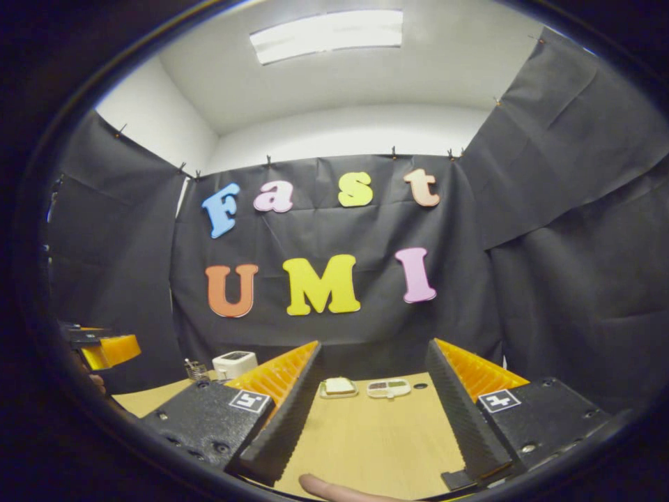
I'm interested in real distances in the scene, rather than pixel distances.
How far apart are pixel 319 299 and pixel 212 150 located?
95.98 inches

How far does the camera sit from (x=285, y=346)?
0.991 m

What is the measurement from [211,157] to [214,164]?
0.673 feet

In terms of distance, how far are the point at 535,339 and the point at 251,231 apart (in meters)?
1.530

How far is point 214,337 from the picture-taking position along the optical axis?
0.982 meters

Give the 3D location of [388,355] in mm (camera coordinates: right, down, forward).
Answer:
(241, 571, 946)

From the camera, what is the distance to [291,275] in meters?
1.129

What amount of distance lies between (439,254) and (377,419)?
0.926 meters

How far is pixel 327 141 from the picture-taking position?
1.973m

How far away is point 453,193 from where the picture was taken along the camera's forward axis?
3.939 feet

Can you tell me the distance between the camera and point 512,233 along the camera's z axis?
78.8 cm

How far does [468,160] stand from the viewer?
1.142 metres

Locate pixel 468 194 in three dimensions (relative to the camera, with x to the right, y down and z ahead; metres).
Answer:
(0.805, -0.404, 1.160)

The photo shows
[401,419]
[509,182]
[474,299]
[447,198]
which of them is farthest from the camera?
[447,198]

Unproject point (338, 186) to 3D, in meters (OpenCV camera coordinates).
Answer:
(0.014, -0.444, 1.322)

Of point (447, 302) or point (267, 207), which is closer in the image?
point (447, 302)

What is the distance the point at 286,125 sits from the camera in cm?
218.1

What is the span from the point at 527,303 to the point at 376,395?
2.486 feet

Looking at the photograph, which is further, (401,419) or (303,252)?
(303,252)

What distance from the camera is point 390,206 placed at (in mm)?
1231

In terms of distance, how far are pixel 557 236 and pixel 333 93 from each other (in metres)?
2.673

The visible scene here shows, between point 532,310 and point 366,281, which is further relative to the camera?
point 366,281

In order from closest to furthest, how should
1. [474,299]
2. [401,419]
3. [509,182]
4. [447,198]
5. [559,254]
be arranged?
[401,419]
[559,254]
[509,182]
[474,299]
[447,198]
